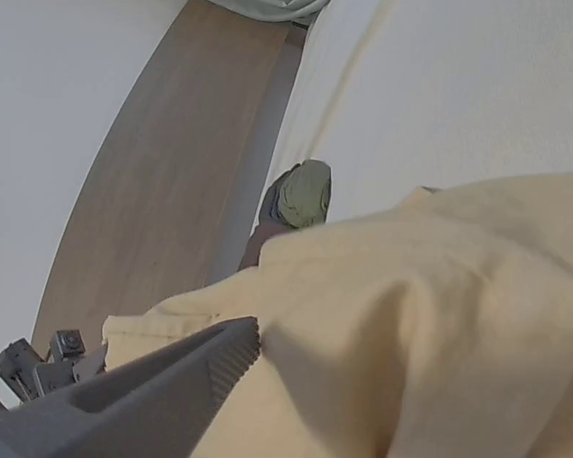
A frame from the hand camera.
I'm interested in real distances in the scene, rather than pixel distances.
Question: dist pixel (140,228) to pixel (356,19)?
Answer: ~76.3 cm.

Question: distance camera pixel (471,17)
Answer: ~25.1 cm.

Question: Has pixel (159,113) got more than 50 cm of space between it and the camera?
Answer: Yes.

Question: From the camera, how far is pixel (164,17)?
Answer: ~124.1 cm.

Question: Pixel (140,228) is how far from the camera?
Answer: ~105.4 cm.

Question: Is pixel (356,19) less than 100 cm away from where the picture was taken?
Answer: Yes.

